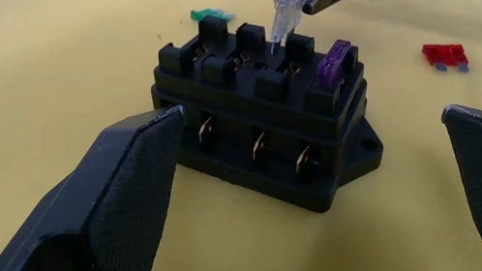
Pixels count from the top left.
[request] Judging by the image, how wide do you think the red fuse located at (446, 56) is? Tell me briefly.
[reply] Best guess: 2.1 cm.
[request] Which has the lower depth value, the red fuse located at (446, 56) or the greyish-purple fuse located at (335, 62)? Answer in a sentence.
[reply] The greyish-purple fuse is closer.
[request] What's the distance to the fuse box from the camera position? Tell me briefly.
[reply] Roughly 12.0 cm.
